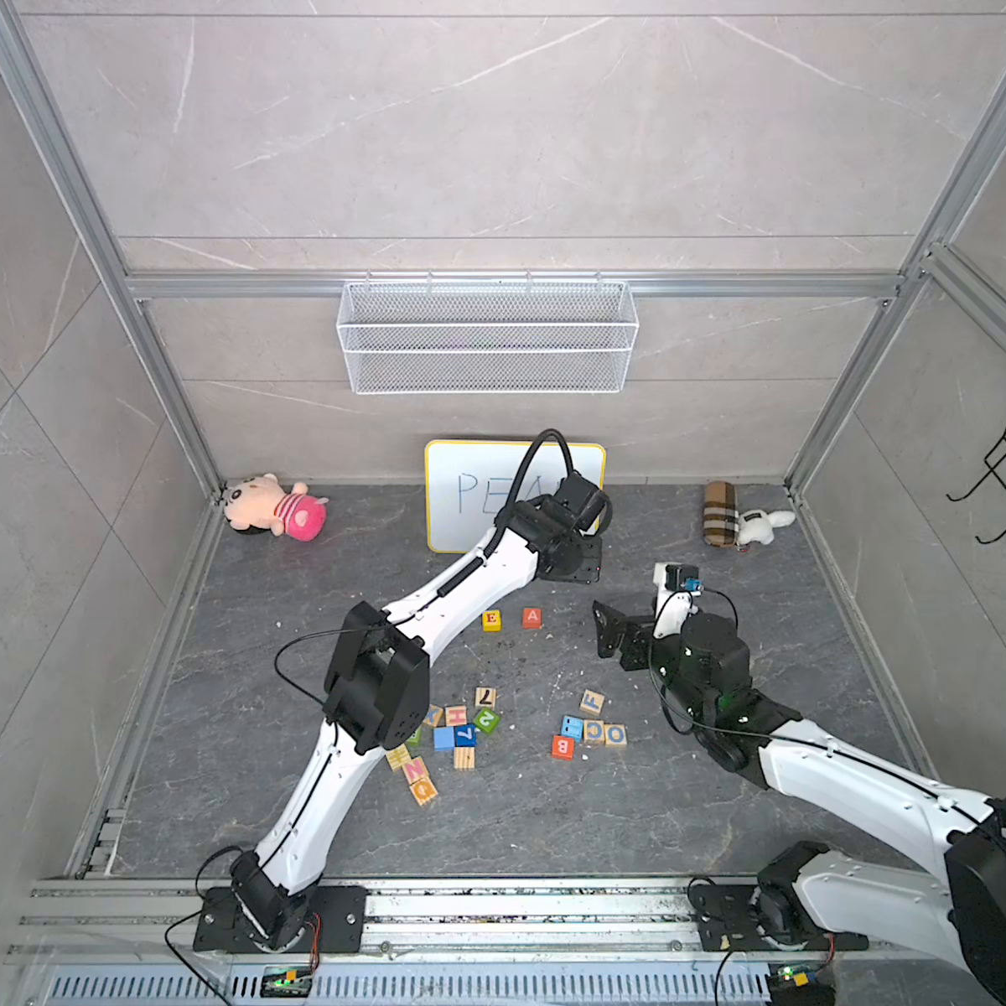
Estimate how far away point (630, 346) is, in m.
0.891
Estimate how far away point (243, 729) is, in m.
0.912
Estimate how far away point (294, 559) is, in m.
1.116
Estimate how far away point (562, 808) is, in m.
0.840
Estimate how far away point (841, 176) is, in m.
0.842
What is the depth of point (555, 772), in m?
0.872
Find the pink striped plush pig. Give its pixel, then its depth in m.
(253, 504), 1.100 m
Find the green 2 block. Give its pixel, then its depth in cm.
(486, 720), 90.6 cm
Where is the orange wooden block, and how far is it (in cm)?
(423, 790), 84.2 cm
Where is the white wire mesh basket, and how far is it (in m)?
(393, 347), 0.955 m
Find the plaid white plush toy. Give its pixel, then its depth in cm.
(723, 526), 111.9 cm
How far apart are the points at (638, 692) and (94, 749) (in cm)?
82.2
